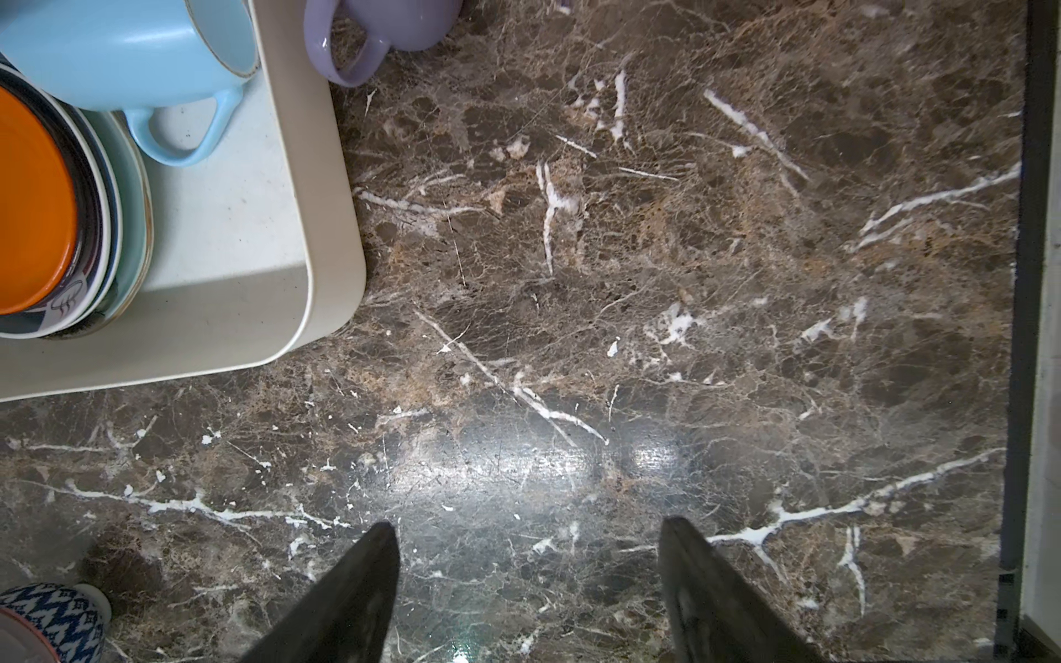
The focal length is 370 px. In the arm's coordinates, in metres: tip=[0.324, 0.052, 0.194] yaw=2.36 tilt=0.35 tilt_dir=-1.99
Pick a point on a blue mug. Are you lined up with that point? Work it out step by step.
Blue mug: at (134, 56)
Where the gripper would land: (558, 364)
Error right in the picture ≈ -0.240 m
Error up in the picture ≈ 0.178 m
Picture right, in the arm's axes = (cos(yaw), sin(yaw)) = (cos(2.36), sin(2.36)) = (-0.710, 0.704)
Picture up, in the arm's axes = (-sin(yaw), cos(yaw)) = (-0.704, -0.710)
Move = error right * picture right + error up * picture up = -0.240 * (-0.710, 0.704) + 0.178 * (-0.704, -0.710) = (0.045, -0.295) m
Goal = tip + move = (0.324, 0.052) + (0.045, -0.295) = (0.369, -0.243) m
Distance to move = sqrt(0.045^2 + (-0.295)^2) = 0.298 m
Lined up (within 0.02 m)? 0.298 >= 0.02, so no
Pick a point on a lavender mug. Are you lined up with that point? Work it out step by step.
Lavender mug: at (403, 24)
Where the gripper would land: (558, 364)
Error right in the picture ≈ -0.090 m
Error up in the picture ≈ 0.199 m
Picture right, in the arm's axes = (cos(yaw), sin(yaw)) = (cos(2.36), sin(2.36)) = (-0.710, 0.704)
Picture up, in the arm's axes = (-sin(yaw), cos(yaw)) = (-0.704, -0.710)
Move = error right * picture right + error up * picture up = -0.090 * (-0.710, 0.704) + 0.199 * (-0.704, -0.710) = (-0.076, -0.205) m
Goal = tip + move = (0.324, 0.052) + (-0.076, -0.205) = (0.248, -0.153) m
Distance to move = sqrt((-0.076)^2 + (-0.205)^2) = 0.219 m
Lined up (within 0.02 m)? 0.219 >= 0.02, so no
